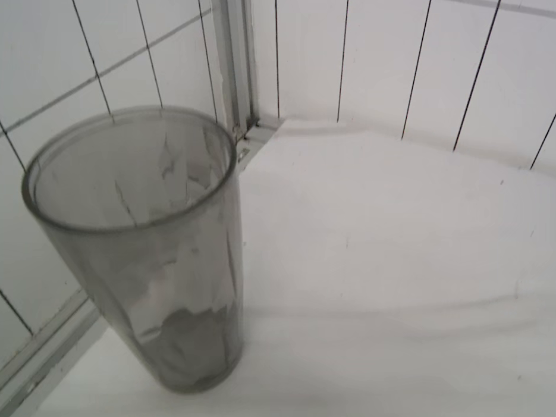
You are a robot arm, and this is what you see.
In this image, the depth of the point at column 223, row 379 is roughly 24 centimetres.
In this photo, of the point at column 538, row 318 and the point at column 460, row 3, the one closer to the camera is the point at column 538, row 318.
The nearer to the camera, of the point at column 154, row 338 and the point at column 247, row 367, is the point at column 154, row 338.
The point at column 247, row 367 and the point at column 538, row 318 are 20 centimetres apart.
The point at column 460, row 3 and the point at column 509, row 295 sit about 24 centimetres from each other.
The photo places the point at column 509, row 295 at a depth of 28 centimetres.
The real-world distance between the point at column 284, row 334 and the point at column 223, row 379 is approximately 5 centimetres.
